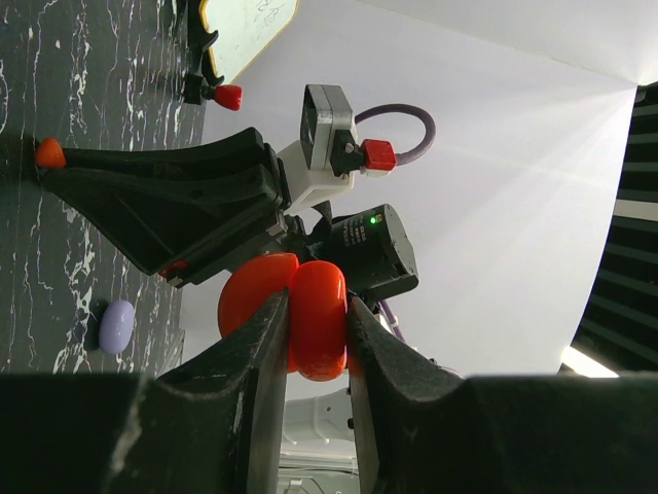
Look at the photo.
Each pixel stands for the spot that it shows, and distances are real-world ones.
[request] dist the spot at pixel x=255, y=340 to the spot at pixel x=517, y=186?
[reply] Best guess: 93.4 cm.
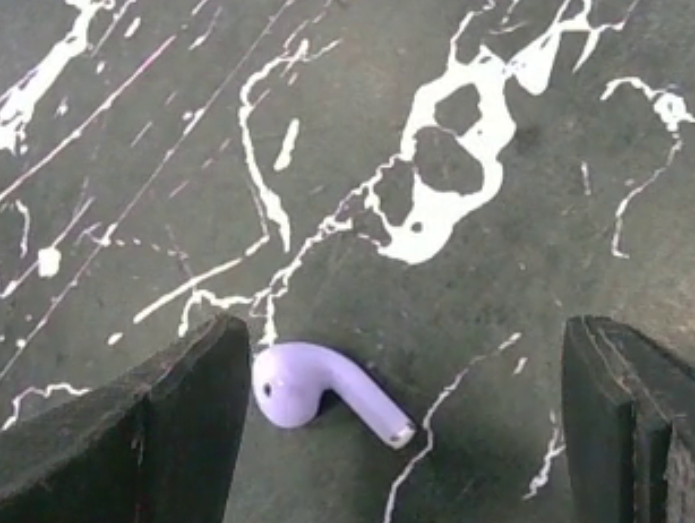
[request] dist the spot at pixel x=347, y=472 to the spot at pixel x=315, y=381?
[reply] Best guess: 1.9 cm.
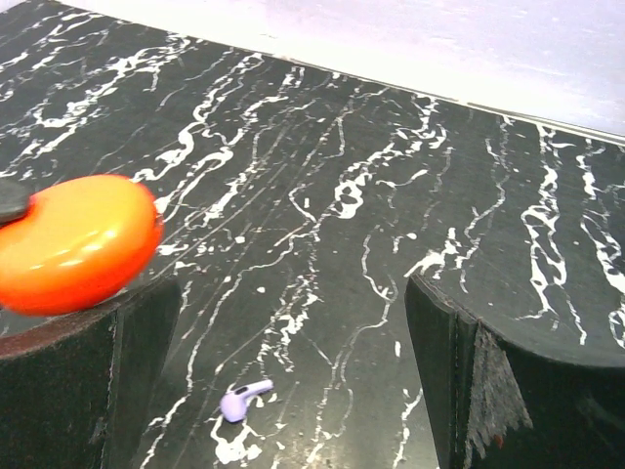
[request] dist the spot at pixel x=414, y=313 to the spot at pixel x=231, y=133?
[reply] Best guess: 29.9 cm.
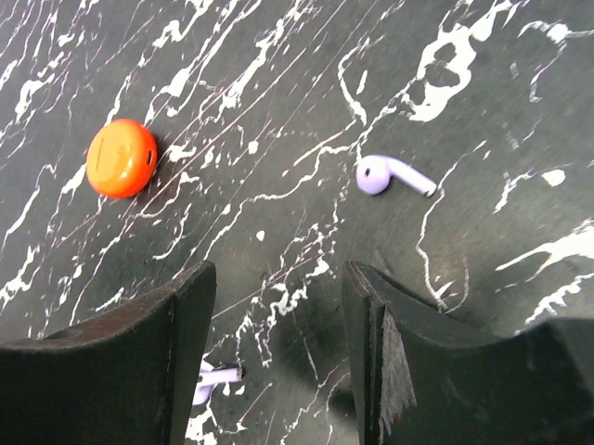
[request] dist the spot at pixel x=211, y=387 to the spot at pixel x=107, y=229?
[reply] Best guess: 12.8 cm.
